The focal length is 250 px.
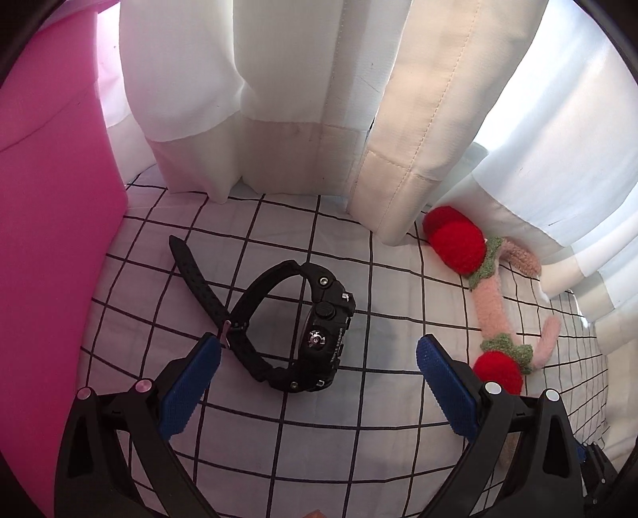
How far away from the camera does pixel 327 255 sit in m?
0.181

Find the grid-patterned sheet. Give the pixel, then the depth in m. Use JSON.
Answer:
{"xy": [359, 430], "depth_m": 0.127}

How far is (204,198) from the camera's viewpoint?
0.612 feet

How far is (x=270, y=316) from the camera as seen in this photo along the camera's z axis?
0.153 metres

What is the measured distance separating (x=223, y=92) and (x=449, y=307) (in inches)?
9.17

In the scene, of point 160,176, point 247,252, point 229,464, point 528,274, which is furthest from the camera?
point 528,274

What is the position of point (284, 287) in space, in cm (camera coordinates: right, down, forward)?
(-2.3, 1.4, 16.4)

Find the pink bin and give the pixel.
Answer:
(52, 239)

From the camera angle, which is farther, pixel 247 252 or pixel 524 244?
pixel 524 244

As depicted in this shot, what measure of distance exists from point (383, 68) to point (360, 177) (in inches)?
3.27

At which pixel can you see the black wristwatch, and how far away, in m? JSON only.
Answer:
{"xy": [315, 331], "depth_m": 0.102}

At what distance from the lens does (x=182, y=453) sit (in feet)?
0.324

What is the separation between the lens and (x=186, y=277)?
0.147 meters

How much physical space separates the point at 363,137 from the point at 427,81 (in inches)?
2.56

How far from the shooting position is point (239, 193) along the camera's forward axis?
0.195 meters

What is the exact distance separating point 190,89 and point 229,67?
0.028 meters

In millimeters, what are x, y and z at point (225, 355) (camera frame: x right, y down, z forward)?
(-58, 54, 136)

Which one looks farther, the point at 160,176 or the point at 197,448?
the point at 160,176

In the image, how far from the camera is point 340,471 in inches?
4.41

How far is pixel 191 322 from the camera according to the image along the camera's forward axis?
5.52 inches
